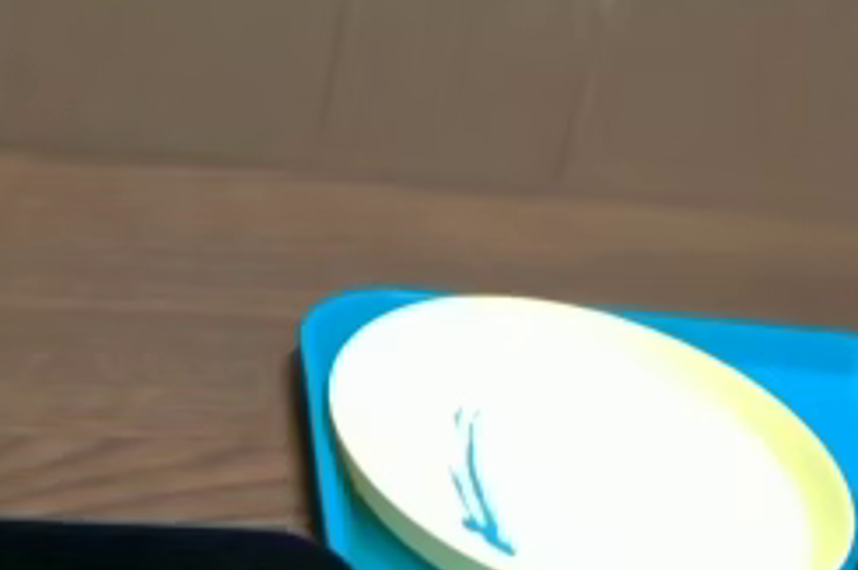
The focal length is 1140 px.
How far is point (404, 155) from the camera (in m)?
0.641
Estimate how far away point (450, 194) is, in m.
0.636
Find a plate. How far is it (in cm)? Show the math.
Position in the image: (593, 473)
Edges: (331, 384), (846, 556)
Apparent span = √((846 - 331)² + (556 - 384)²) = 543 px
Actual span ≈ 18.3 cm
Depth = focal length × actual span / apparent span = 1140 × 18.3 / 543 = 38.4 cm
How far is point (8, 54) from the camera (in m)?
0.576
